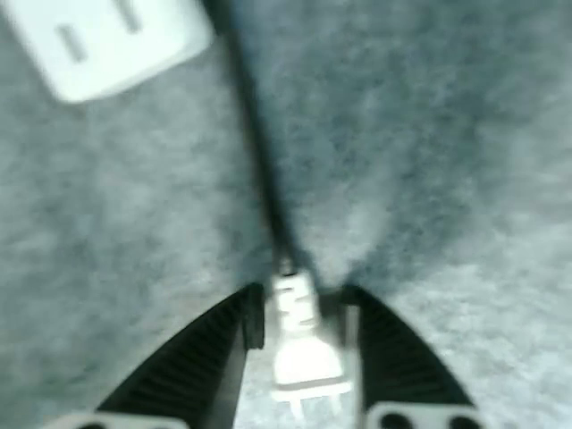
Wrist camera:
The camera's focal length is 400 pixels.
From the lens, the two-prong plug at [300, 345] is about 113 mm away.
Along the camera's viewing axis, the surface at [266, 379] is 123 mm out.
The camera sees the surface at [418, 126] at a depth of 83 mm.
Seen from the camera, the surface at [189, 16] lies at a depth of 76 mm.
Seen from the camera, the surface at [510, 121] lies at a depth of 80 mm.
The surface at [528, 197] sits 87 mm from the camera.
